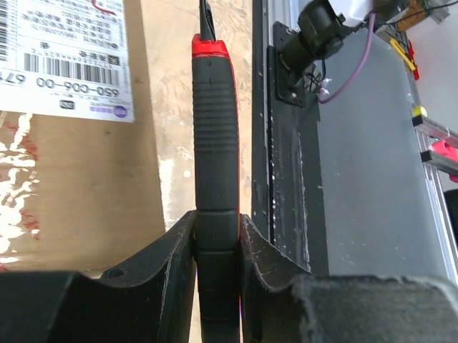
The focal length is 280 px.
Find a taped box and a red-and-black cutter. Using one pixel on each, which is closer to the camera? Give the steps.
Taped box: pixel (81, 207), depth: about 14.1 cm
Red-and-black cutter: pixel (213, 83), depth: about 9.8 cm
Comparison: 9.8 < 14.1
Closer: red-and-black cutter
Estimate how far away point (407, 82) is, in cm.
87.8
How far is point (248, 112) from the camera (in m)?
0.49
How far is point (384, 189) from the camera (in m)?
0.62
